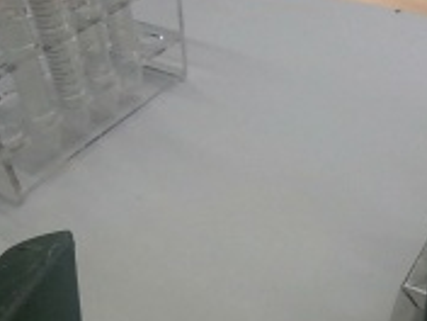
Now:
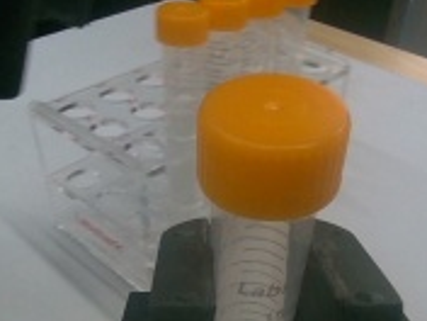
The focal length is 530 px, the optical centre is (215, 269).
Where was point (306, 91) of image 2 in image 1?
moved
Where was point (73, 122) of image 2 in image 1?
out of view
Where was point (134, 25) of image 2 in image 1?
out of view
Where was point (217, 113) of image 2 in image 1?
moved
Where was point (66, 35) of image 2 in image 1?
out of view
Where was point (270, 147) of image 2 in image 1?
moved
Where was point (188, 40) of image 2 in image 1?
out of view
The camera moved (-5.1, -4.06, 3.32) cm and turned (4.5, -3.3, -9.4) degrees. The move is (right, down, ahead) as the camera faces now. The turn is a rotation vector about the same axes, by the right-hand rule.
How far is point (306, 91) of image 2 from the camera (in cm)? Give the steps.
Same point in image 1: it moved, so can't triangulate
Estimated depth ≈ 6.7 cm
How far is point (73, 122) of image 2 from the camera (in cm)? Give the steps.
Same point in image 1: out of view, so can't triangulate
Estimated depth ≈ 24.2 cm
